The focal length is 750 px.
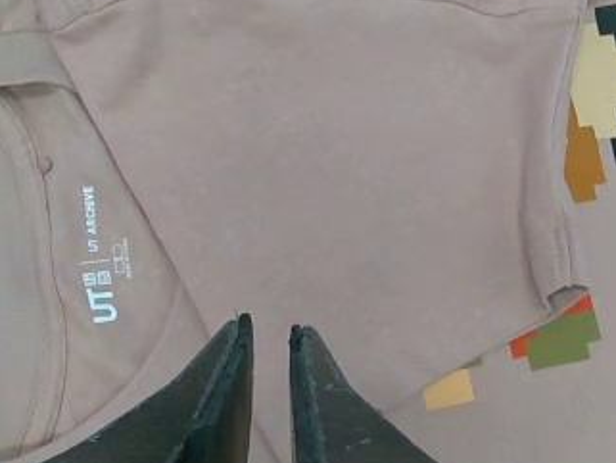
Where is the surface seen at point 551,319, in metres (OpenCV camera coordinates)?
(0.105, 0.038, 0.325)

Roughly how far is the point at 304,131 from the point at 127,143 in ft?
0.23

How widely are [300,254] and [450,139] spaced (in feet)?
0.27

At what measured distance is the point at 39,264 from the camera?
11.33 inches

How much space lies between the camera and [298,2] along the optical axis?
1.051ft

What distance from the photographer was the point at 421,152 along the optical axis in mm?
323

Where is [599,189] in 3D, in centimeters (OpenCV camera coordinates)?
(13.1, -1.9, 34.0)

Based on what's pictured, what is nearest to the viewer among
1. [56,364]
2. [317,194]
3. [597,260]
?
[56,364]

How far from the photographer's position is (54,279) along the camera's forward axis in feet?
0.94

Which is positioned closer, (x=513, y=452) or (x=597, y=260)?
(x=513, y=452)

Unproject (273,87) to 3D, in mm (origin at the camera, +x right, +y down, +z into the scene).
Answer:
(-14, -59, 313)

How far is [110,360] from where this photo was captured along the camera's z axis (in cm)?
28.8

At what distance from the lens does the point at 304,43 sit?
0.32 meters

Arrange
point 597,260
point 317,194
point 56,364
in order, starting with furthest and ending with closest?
point 597,260
point 317,194
point 56,364

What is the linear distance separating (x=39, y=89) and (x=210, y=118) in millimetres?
68

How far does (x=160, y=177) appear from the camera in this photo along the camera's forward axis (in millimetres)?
299

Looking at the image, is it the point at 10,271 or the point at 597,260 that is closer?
the point at 10,271

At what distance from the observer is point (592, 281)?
33.3cm

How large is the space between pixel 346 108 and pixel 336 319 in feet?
0.29

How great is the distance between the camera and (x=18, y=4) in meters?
0.30

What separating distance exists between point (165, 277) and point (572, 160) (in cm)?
18.7

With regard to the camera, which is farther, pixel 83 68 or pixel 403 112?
pixel 403 112

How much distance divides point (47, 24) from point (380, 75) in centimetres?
13.8
